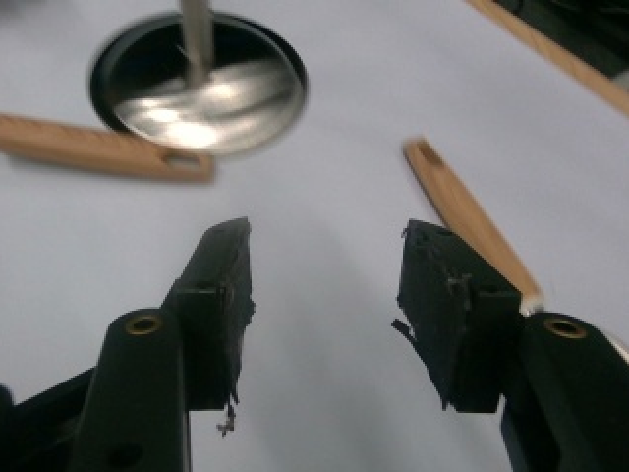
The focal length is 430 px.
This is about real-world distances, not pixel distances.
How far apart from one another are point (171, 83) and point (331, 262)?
159 mm

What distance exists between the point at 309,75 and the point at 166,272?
176mm

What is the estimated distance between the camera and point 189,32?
0.25 metres

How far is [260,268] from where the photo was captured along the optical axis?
22.6cm

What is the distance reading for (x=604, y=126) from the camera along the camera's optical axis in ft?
1.08

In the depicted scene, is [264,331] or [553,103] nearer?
[264,331]

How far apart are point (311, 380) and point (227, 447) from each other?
48 mm

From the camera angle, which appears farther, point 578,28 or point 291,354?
point 578,28

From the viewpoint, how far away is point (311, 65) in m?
0.31

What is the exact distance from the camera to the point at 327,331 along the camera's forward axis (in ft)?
0.71

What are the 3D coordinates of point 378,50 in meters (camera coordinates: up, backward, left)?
(0.144, -0.334, -0.049)

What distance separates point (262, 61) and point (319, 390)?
0.22 metres

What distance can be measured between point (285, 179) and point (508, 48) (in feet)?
0.78

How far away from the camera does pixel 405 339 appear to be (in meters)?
0.22

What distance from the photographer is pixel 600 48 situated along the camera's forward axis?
1.54m

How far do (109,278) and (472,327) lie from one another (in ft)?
0.62

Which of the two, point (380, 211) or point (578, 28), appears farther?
point (578, 28)

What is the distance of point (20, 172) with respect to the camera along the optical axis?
0.23 m

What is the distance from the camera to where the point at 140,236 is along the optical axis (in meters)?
0.22

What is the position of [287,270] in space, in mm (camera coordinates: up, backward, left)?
(-18, -228, 15)

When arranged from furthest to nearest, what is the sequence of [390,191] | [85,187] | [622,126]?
[622,126] > [390,191] > [85,187]

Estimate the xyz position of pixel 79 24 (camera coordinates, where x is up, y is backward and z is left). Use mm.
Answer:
(155, -300, 172)

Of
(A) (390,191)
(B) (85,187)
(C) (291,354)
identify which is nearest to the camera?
(C) (291,354)
